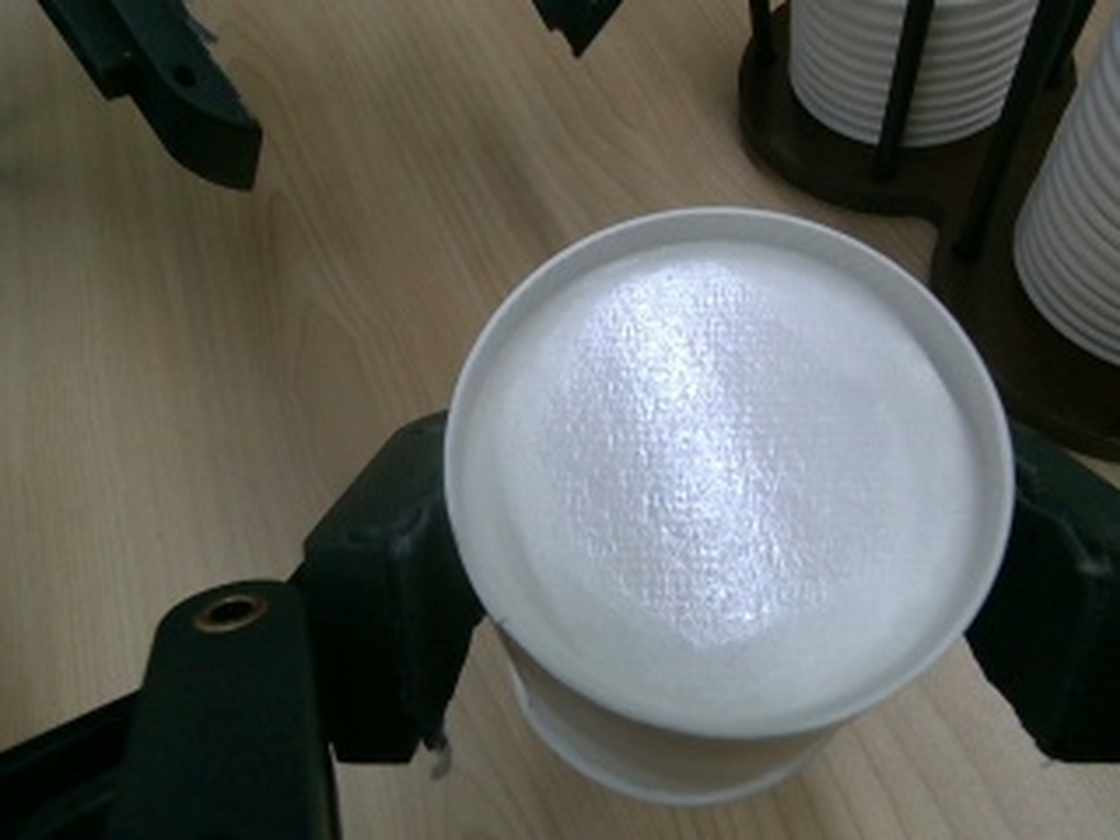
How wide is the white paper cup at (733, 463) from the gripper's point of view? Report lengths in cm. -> Approximately 5.6 cm.
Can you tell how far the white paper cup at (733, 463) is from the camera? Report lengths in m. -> Somewhere near 0.080 m.
